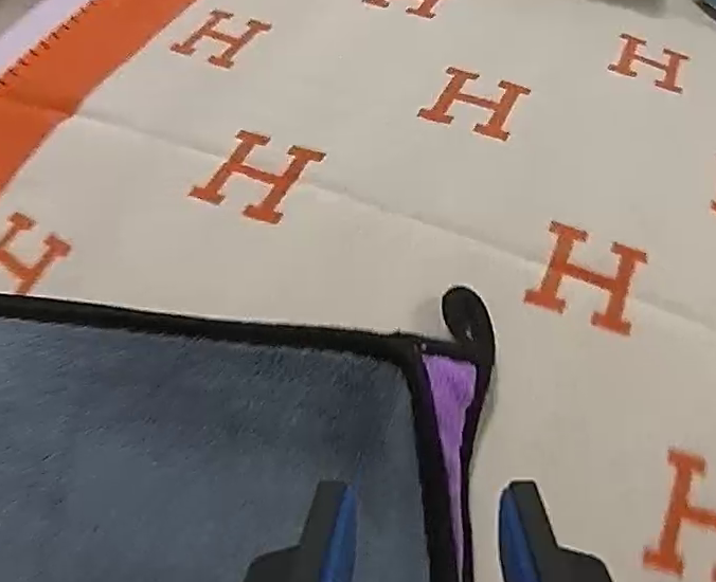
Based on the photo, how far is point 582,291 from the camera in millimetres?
250

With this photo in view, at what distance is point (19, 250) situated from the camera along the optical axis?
26.5cm

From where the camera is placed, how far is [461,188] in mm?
280

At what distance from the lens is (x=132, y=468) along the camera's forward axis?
0.203 meters

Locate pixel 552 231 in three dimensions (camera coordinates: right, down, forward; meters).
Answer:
(0.082, -0.026, 0.268)

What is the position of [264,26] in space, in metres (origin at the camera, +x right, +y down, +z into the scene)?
(-0.057, -0.153, 0.353)

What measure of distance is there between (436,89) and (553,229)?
0.336 feet

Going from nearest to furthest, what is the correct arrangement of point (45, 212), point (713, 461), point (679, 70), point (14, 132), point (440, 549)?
point (440, 549)
point (713, 461)
point (45, 212)
point (14, 132)
point (679, 70)

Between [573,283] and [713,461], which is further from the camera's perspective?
[573,283]

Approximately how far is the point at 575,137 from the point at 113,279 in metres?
0.224

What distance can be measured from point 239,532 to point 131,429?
0.179ft

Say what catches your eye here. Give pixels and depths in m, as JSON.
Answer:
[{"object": "orange-and-cream cloth", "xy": [423, 131], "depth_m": 0.300}, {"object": "towel", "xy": [84, 504], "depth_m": 0.196}, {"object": "purple underside", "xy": [451, 425], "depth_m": 0.207}]

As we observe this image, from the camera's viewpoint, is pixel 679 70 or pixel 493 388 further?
pixel 679 70

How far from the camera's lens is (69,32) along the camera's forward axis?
0.362 m

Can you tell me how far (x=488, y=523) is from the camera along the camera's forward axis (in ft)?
0.654

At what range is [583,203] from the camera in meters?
0.276

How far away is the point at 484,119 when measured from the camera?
307mm

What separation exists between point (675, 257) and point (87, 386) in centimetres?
24.6
